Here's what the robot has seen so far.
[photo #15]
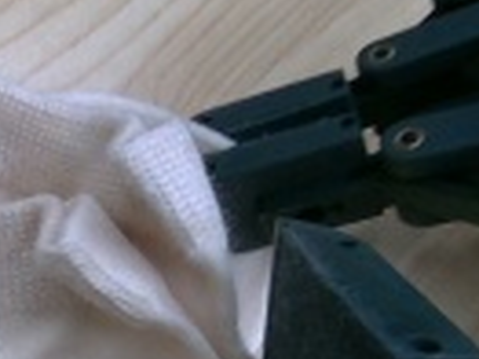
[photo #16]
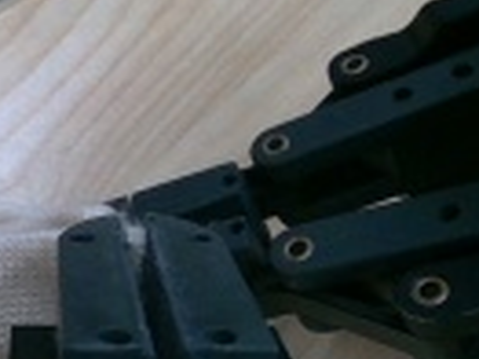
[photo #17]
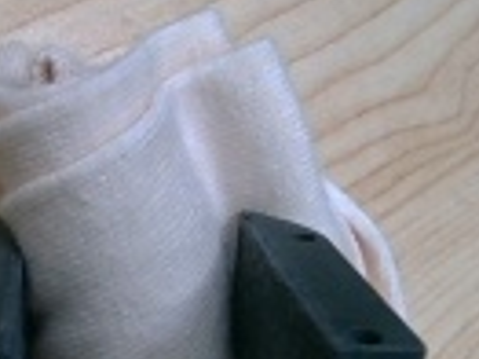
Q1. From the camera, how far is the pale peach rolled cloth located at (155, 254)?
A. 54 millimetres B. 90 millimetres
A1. B

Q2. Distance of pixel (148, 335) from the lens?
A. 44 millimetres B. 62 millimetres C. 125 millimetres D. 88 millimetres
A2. D

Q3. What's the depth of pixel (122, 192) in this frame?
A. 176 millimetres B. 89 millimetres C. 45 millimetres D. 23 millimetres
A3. B

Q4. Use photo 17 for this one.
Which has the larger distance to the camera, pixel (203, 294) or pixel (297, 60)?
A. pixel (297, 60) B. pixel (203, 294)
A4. A

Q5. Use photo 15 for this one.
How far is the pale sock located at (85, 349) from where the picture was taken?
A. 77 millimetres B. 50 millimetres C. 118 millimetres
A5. C

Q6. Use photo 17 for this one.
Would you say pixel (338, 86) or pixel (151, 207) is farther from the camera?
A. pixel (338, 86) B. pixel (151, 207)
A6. A

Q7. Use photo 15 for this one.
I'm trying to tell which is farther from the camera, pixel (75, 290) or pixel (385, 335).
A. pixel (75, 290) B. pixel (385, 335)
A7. A

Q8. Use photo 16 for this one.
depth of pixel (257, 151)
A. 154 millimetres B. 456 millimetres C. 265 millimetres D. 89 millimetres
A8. A

